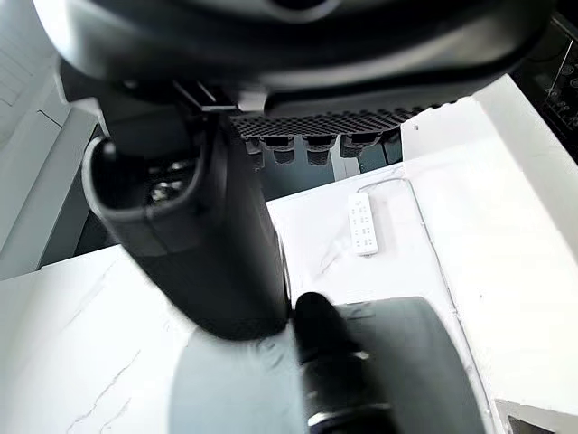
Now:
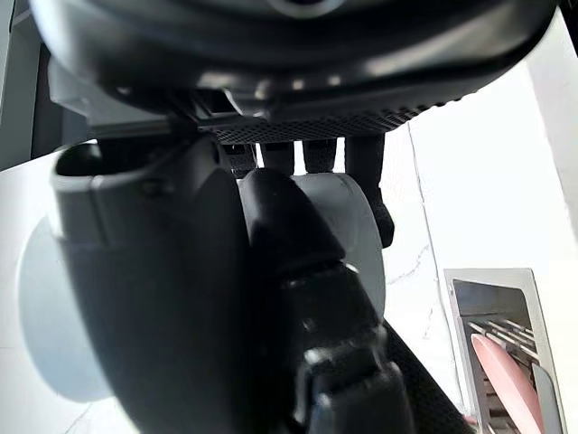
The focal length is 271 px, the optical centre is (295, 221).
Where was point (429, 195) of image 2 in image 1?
[456, 296]
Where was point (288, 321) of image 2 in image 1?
moved
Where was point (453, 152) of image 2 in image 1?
[474, 255]
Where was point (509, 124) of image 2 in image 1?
[529, 235]
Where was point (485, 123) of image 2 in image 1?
[502, 231]
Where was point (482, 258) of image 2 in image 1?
[530, 384]
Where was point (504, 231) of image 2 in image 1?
[549, 356]
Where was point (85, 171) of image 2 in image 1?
on the gripper
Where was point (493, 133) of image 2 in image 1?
[513, 242]
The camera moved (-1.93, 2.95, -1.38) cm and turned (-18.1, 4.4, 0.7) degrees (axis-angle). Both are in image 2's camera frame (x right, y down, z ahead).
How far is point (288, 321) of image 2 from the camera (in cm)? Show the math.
Same point in image 1: it moved, so can't triangulate
Depth ≈ 5.7 cm
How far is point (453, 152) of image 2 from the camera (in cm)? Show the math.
Same point in image 1: (474, 255)
Lens distortion: small
Without the rotation = (474, 255) rotated by (18.1, -4.4, -0.7) degrees = (447, 167)
Parallax in y = 167 − 152 = 15 px
Pixels from centre = 167 − 221 = -54 px
Depth = (focal length × move down − pixels from centre × move ahead) ÷ parallax = (271 × 2.95 − (-54) × (-1.38)) ÷ 15 = (799.45 − 74.52) ÷ 15 = 724.93 ÷ 15 = 48.3 cm
